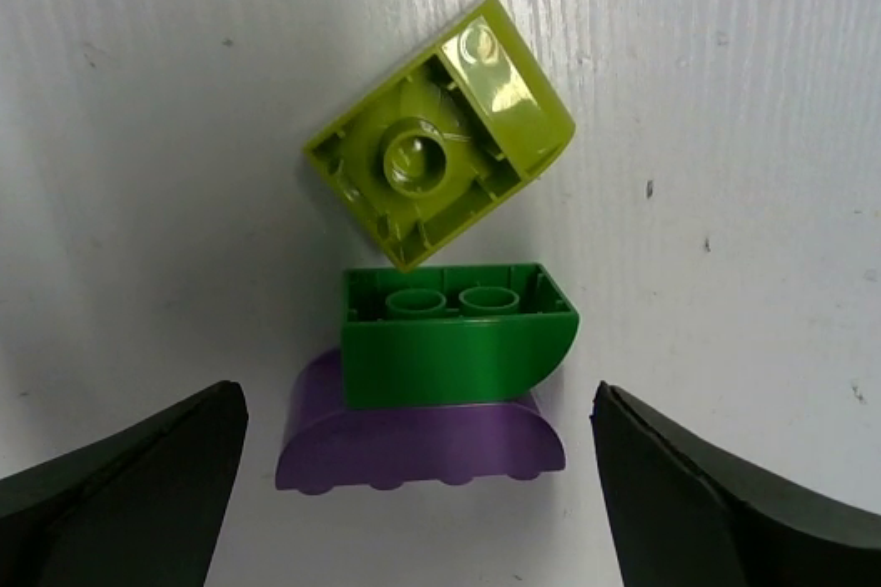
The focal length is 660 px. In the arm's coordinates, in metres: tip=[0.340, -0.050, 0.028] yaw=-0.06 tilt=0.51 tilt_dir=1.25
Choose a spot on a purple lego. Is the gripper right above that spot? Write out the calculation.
Purple lego: at (382, 447)
Spot straight below the gripper: (416, 395)
Error right in the image ≈ -0.009 m
Error up in the image ≈ -0.004 m
Image right, in the arm's axes = (cos(yaw), sin(yaw)) = (cos(-0.06), sin(-0.06)) = (0.998, -0.060)
Image up, in the arm's axes = (-sin(yaw), cos(yaw)) = (0.060, 0.998)
Move = error right * image right + error up * image up = -0.009 * (0.998, -0.060) + (-0.004) * (0.060, 0.998) = (-0.009, -0.003) m
New position = tip + move = (0.340, -0.050) + (-0.009, -0.003) = (0.331, -0.053) m
Distance to move = sqrt((-0.009)^2 + (-0.003)^2) = 0.009 m
Lined up (within 0.02 m)? 0.009 < 0.02, so yes
